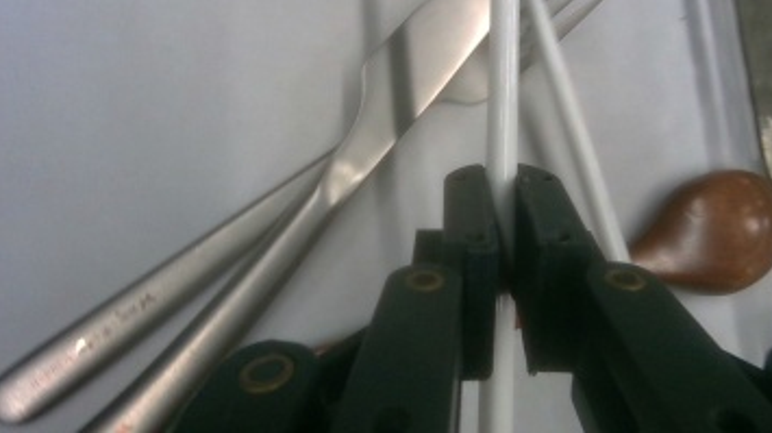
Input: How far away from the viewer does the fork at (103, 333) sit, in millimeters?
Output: 111 mm
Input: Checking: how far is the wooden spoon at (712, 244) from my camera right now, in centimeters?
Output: 15 cm
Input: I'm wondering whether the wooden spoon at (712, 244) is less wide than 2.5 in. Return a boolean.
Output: true
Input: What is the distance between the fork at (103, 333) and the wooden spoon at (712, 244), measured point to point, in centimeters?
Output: 17 cm
